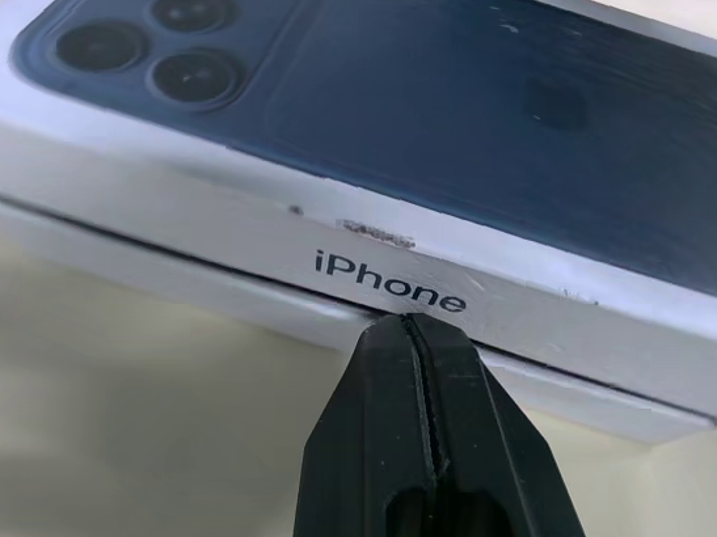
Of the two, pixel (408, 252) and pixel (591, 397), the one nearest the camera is pixel (408, 252).
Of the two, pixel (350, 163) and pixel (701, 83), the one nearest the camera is pixel (350, 163).
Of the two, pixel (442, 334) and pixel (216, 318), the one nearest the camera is pixel (442, 334).
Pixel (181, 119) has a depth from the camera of 8.4 centimetres.
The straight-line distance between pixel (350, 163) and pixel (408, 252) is 1.8 centimetres.
